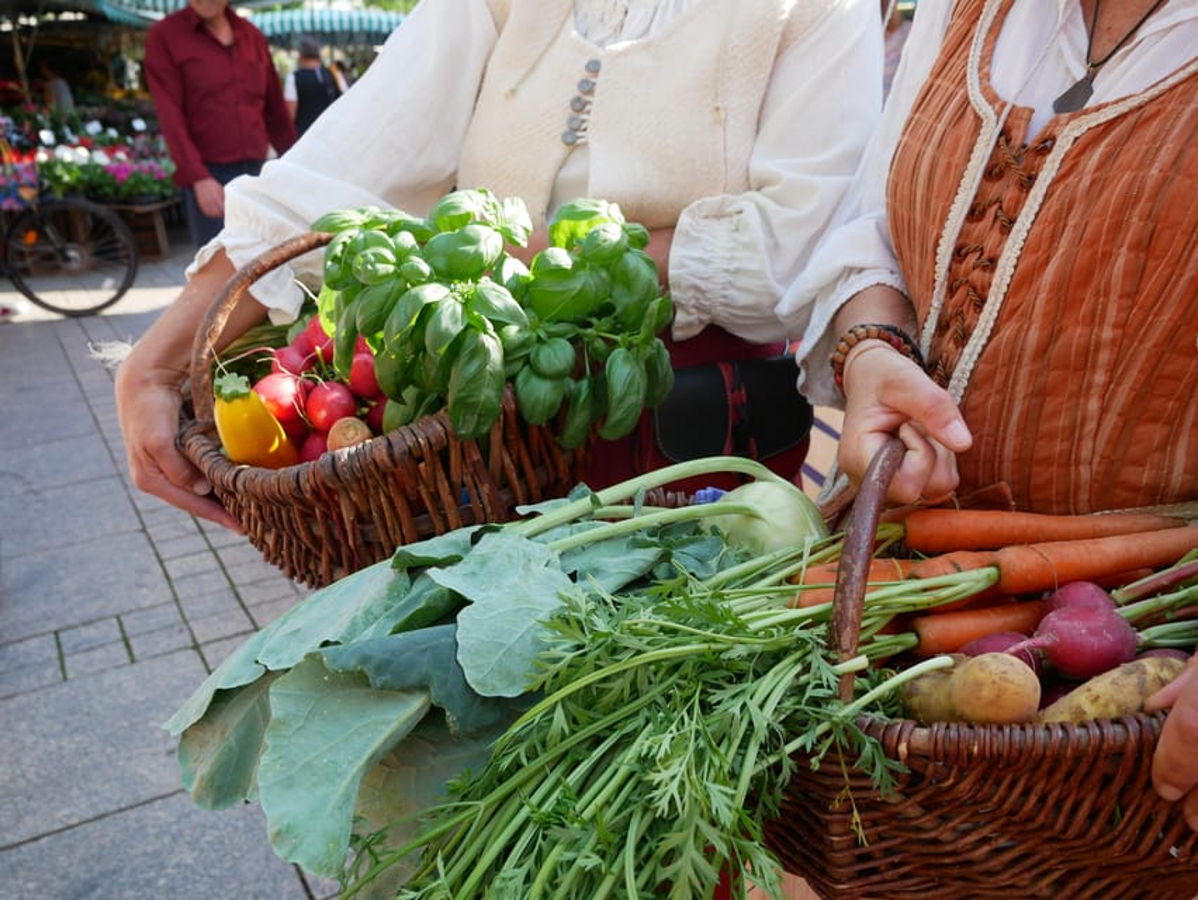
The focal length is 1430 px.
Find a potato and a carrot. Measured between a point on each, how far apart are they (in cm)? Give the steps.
Potato: pixel (1115, 691), depth ~ 86.3 cm
Carrot: pixel (1015, 529), depth ~ 101.9 cm
Gap in the image plane ~ 9.0 cm
Depth gap = 101.9 - 86.3 = 15.6 cm
Total distance = sqrt(gap in the image plane**2 + depth gap**2) = sqrt(9.0**2 + 15.6**2) = 18.0 cm
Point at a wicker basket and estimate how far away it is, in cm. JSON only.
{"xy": [366, 474], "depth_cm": 108.7}
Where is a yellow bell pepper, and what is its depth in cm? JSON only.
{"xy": [249, 426], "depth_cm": 118.1}
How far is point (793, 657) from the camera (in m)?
0.876
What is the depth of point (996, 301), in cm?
102.8
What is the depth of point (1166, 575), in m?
0.954
